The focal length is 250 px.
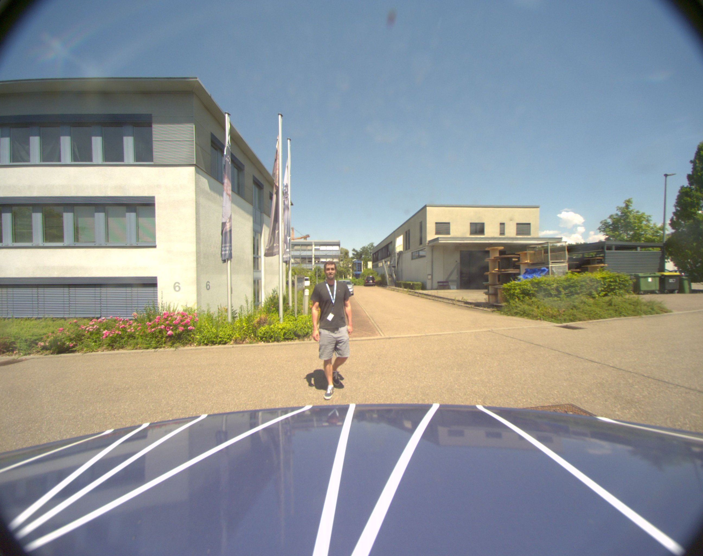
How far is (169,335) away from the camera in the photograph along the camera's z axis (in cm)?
622

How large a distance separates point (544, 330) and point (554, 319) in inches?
38.7

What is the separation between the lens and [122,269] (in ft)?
32.3

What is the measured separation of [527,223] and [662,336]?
24.7 meters

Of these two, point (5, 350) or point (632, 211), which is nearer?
point (5, 350)

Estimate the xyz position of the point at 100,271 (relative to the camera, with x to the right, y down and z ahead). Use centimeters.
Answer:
(-1009, -38, 986)

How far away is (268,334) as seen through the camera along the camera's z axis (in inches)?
257

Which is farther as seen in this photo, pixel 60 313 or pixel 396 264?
pixel 396 264

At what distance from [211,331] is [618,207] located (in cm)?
3324

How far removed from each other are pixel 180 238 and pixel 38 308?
21.5ft

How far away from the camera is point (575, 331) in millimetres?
7312

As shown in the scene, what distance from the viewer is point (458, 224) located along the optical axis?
26.5m

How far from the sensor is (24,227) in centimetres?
1008

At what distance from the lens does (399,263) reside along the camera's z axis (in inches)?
1515

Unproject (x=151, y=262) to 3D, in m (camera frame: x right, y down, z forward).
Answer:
(-8.07, -0.75, 9.88)

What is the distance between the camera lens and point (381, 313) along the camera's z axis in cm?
1149

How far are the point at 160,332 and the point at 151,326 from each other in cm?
51

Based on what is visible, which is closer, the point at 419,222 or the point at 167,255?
the point at 167,255

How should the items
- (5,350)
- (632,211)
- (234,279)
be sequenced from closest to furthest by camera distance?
(5,350), (234,279), (632,211)

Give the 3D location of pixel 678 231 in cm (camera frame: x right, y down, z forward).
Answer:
(2163, -324, 1637)

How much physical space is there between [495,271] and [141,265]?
50.8 ft

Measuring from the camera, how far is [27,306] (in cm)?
1001

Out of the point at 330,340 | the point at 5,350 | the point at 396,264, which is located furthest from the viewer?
the point at 396,264
